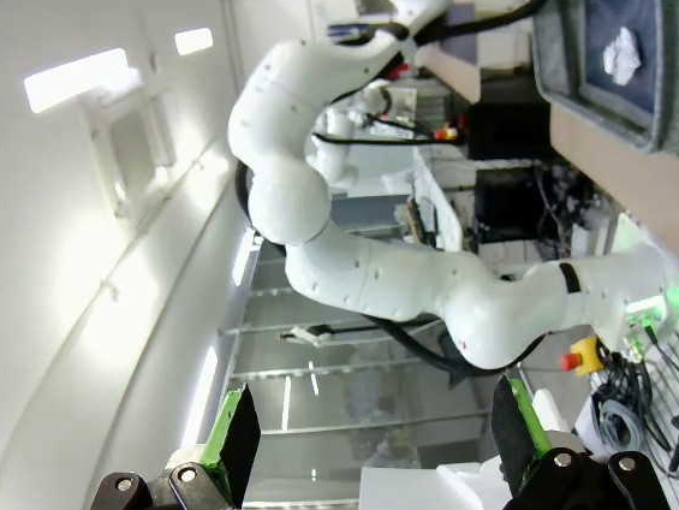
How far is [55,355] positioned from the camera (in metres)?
1.675

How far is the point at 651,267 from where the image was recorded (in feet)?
2.003

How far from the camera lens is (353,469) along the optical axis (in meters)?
2.745

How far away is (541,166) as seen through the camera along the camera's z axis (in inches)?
95.36

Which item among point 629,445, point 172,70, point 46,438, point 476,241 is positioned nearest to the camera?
point 629,445

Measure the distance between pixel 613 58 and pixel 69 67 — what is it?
242.7cm

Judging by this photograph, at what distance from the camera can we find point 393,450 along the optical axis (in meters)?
2.845

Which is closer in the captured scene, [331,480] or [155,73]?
[331,480]

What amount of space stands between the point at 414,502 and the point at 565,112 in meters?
0.845

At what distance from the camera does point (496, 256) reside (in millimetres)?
3044

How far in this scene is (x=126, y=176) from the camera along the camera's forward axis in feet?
8.112

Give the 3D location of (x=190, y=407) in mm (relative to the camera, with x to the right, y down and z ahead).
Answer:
(-1071, 1080, 2911)

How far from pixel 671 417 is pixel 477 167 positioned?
2307 mm

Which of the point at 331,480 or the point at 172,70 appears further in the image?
the point at 172,70

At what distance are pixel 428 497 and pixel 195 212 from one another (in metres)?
3.067

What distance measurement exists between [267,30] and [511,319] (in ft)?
18.363

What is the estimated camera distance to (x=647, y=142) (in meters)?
0.371

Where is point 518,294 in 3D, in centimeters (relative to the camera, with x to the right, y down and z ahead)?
(26.6, 5.6, 61.8)

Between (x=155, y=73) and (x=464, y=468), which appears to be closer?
(x=464, y=468)

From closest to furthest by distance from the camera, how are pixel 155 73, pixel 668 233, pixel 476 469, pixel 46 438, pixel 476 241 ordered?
pixel 668 233, pixel 476 469, pixel 46 438, pixel 476 241, pixel 155 73

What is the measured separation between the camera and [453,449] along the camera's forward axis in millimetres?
2789

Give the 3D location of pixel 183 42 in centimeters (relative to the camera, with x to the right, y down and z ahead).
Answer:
(-139.4, -192.4, 349.0)

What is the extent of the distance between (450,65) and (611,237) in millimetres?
1147
